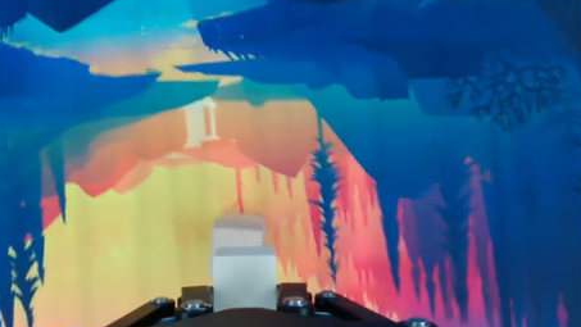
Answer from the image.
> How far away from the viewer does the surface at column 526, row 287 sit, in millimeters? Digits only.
409
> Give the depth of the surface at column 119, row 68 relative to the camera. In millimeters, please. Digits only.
377
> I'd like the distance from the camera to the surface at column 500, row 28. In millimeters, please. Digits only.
392
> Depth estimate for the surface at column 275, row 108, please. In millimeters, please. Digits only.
387
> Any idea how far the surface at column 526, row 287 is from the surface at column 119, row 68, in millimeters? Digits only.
311
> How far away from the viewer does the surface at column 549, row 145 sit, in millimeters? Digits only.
401
